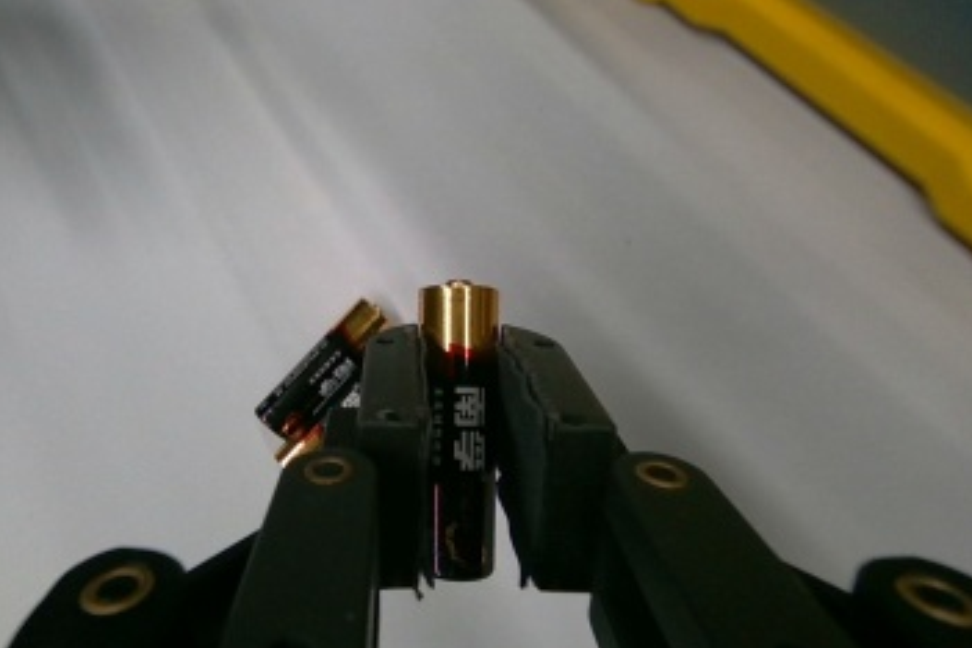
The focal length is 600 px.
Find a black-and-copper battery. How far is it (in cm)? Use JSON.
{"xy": [458, 306], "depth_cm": 10.1}
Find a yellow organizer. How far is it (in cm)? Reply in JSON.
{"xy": [884, 101], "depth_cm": 16.3}
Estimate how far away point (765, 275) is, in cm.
17.6
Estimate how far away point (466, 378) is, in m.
0.097
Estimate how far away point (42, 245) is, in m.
0.243
